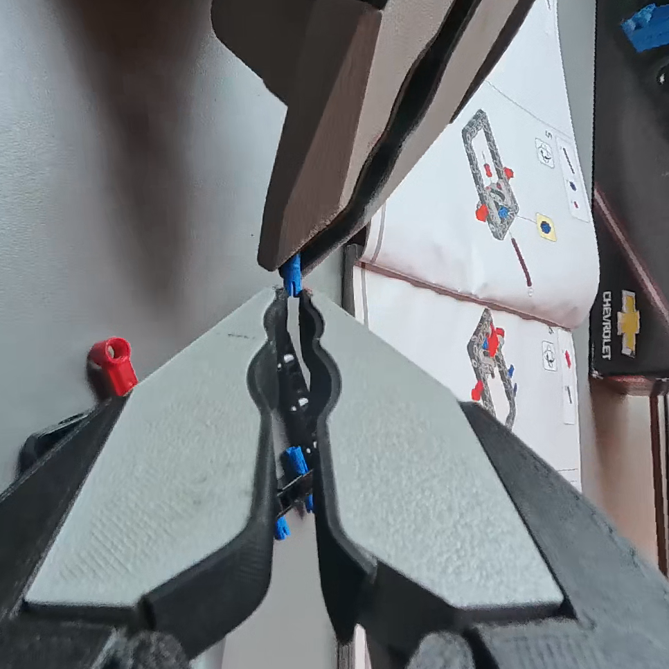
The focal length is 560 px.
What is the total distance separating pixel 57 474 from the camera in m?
0.077

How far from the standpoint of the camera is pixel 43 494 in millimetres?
74

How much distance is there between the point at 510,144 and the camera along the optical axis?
31.7 cm

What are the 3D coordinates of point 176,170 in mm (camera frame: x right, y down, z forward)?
(-50, -51, 172)

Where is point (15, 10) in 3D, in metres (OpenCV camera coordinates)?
(-0.085, -0.086, 0.143)

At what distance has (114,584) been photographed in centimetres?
6.4

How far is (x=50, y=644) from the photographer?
0.188 feet

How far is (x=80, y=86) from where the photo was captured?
154mm

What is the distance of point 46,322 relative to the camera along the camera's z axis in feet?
0.457

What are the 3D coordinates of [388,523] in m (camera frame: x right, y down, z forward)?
(0.007, 0.025, 0.074)

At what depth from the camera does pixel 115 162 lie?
0.159 meters

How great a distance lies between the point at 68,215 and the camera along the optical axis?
0.147m
